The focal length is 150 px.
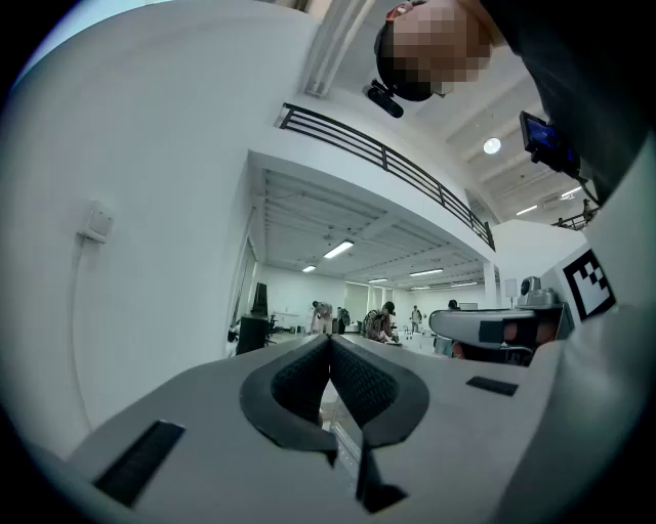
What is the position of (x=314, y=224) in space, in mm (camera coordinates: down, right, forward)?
(-713, -215, 2967)

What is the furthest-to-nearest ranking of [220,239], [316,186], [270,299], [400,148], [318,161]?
[270,299], [400,148], [316,186], [318,161], [220,239]

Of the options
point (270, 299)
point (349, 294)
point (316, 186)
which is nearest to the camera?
point (316, 186)

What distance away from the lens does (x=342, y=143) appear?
1844mm

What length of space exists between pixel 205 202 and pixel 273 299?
538.7 cm

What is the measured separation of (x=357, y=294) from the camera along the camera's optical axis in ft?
21.743

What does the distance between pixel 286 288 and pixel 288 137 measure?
5.291 m

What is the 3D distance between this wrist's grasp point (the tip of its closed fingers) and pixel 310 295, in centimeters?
627.4

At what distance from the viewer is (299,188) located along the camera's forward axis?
6.645 feet

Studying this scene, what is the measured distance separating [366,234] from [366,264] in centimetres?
243.3

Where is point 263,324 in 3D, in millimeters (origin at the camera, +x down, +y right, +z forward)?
(1000, -953, 2220)

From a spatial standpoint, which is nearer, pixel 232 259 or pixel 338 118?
pixel 232 259

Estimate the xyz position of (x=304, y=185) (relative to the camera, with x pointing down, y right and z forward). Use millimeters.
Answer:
(-1022, -273, 1962)

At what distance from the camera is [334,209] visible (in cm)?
241.0

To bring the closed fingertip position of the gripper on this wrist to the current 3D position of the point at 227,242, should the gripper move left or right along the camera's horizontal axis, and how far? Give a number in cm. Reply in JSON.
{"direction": "left", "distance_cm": 97.4}

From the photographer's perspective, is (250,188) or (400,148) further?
(400,148)

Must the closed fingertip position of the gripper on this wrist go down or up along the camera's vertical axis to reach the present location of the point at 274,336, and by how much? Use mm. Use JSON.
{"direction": "down", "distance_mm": 2534}

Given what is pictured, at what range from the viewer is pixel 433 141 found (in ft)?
9.194

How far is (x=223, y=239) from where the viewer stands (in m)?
1.280

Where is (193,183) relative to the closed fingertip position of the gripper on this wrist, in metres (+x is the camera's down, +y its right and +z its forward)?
(-0.438, -0.662, 0.471)

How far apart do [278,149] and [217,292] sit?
1.517 m

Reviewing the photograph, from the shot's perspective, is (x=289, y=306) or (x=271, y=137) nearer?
(x=271, y=137)

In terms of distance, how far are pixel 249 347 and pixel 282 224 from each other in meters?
2.349

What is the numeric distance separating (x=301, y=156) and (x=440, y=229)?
218.2cm

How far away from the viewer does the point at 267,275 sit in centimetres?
576.3

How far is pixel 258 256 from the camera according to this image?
482.9cm

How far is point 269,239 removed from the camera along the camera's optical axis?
13.053 ft
